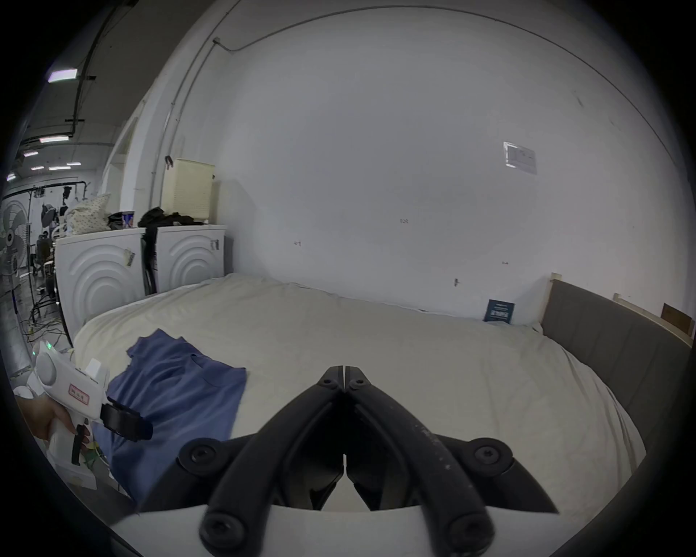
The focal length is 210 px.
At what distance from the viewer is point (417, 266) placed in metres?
1.09

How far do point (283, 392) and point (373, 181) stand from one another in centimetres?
109.4

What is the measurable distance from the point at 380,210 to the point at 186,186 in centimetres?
139.5

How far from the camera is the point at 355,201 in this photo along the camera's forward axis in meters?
1.13

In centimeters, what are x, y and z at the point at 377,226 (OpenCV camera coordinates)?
(16.3, -29.7, 111.8)

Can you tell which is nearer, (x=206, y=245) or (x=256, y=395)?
(x=256, y=395)

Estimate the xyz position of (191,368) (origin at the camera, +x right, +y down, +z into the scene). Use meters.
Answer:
(-0.387, 0.221, 0.380)

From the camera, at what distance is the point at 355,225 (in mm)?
1157

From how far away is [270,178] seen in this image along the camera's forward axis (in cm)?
128.3

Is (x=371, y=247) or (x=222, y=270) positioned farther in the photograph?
(x=222, y=270)

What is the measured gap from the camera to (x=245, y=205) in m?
1.39

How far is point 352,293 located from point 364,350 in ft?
2.05

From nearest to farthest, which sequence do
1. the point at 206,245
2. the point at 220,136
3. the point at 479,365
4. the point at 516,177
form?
1. the point at 479,365
2. the point at 516,177
3. the point at 206,245
4. the point at 220,136

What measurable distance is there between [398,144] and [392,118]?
187 mm

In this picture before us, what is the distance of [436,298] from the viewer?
3.543 feet

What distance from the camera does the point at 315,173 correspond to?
1.18 m

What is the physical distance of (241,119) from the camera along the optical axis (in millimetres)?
1282

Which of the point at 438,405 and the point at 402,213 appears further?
the point at 402,213

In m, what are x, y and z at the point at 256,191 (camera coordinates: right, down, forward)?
(-0.682, -0.650, 1.337)

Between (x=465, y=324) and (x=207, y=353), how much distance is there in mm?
1057

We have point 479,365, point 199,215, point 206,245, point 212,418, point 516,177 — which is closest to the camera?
point 212,418

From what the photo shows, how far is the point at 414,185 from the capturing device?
3.323ft

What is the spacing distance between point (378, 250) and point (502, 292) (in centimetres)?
76.4
